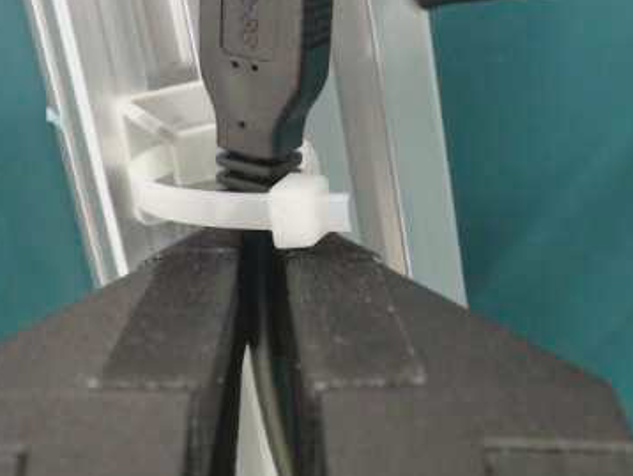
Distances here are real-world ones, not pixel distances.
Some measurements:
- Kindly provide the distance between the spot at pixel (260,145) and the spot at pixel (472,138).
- It comes to 9.1 cm.
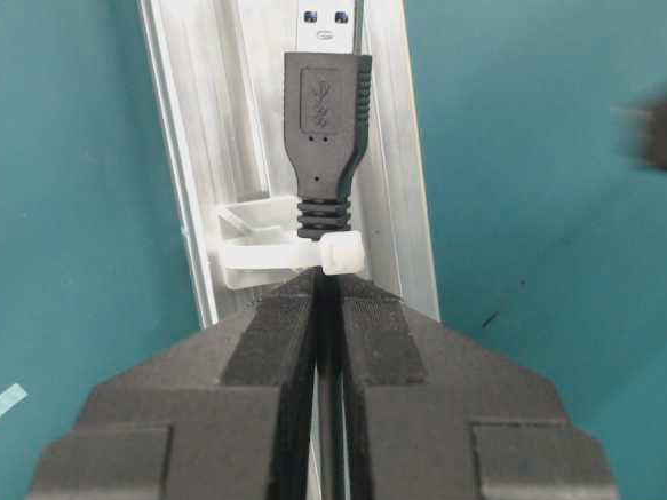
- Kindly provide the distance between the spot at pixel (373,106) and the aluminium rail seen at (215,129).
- It comes to 3.8 cm.
